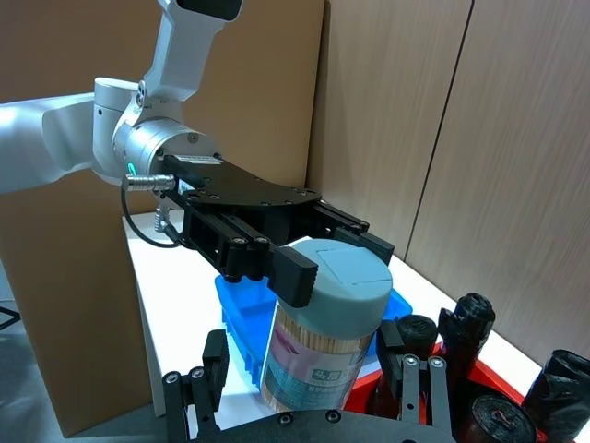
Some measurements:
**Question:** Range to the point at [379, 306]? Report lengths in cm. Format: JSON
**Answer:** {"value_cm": 14.9}

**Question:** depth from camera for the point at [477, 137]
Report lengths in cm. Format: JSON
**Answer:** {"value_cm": 56.7}

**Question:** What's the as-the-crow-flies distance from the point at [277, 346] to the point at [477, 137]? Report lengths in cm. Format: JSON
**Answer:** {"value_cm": 53.5}

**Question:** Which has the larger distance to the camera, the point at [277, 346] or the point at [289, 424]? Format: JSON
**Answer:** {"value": "point at [277, 346]"}

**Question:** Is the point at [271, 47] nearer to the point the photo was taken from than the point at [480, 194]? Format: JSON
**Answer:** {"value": false}

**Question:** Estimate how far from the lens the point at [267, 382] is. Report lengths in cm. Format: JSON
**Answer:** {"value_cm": 17.6}

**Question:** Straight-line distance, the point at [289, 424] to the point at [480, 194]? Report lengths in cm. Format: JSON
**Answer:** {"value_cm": 56.5}

